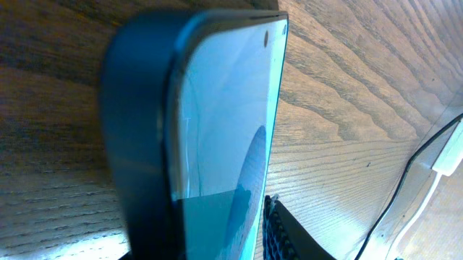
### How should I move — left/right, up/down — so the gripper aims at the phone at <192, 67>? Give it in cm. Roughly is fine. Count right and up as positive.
[-1, 6]

